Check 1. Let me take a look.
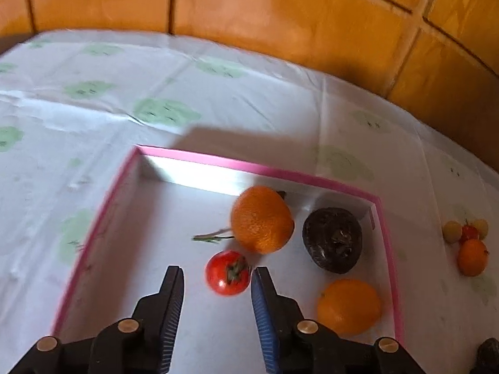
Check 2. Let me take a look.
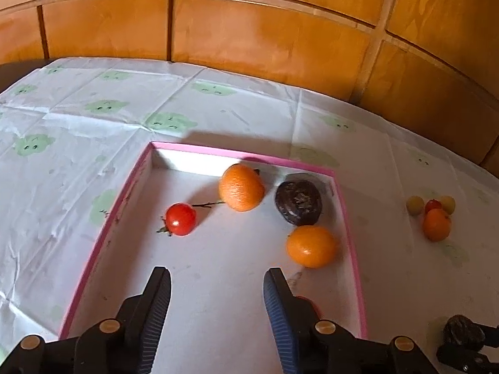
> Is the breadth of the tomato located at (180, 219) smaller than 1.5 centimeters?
No.
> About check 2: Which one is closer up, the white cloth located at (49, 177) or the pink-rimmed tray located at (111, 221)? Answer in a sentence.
The nearer one is the pink-rimmed tray.
